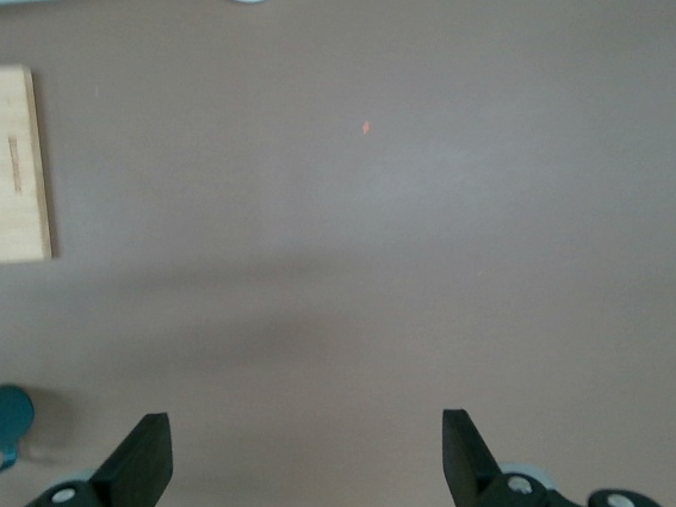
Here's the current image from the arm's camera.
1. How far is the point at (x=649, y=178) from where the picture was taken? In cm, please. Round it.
56
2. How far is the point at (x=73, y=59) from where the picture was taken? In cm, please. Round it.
58
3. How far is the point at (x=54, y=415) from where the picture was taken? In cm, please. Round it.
62
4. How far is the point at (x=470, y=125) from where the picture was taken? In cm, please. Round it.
57
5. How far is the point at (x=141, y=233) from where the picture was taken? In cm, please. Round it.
59
